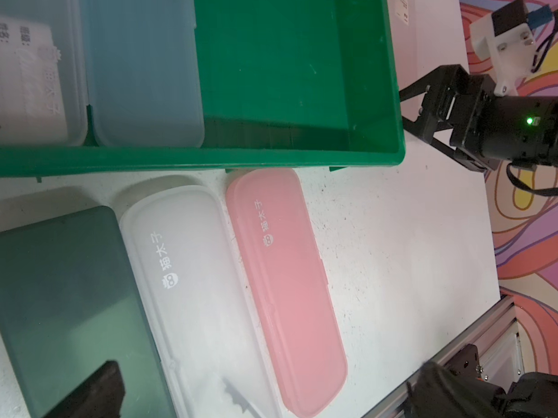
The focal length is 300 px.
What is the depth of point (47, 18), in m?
0.179
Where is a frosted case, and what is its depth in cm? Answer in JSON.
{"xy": [174, 226], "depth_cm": 21.7}
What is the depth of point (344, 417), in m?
0.320
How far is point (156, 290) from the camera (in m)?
0.205
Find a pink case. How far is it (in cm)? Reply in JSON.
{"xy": [267, 209], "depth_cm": 26.4}
